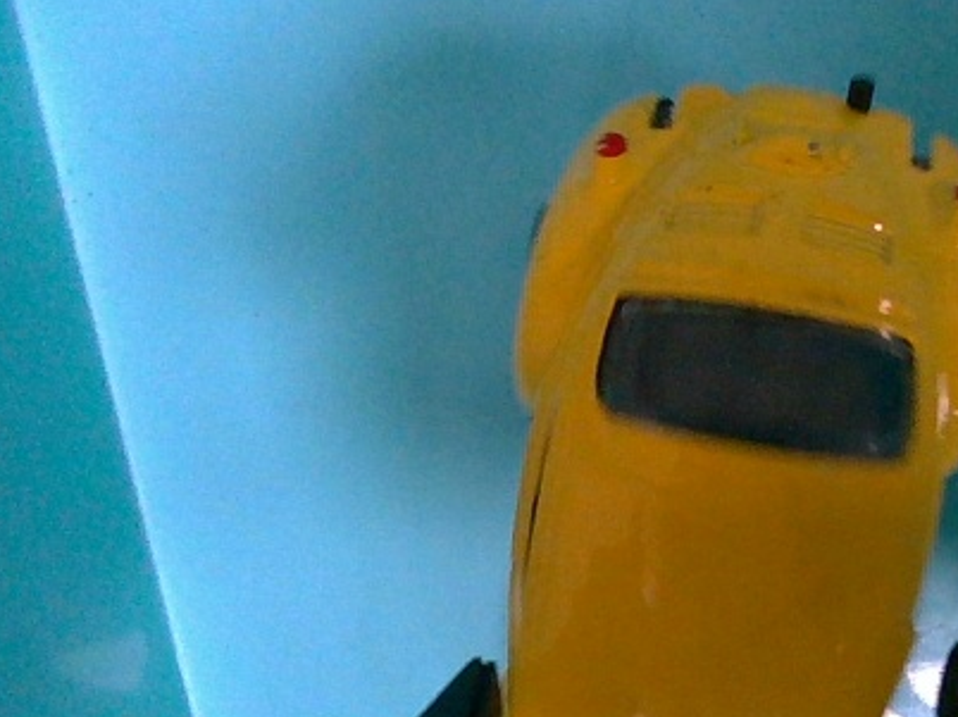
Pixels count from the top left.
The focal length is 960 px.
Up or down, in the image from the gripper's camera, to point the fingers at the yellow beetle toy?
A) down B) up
B)
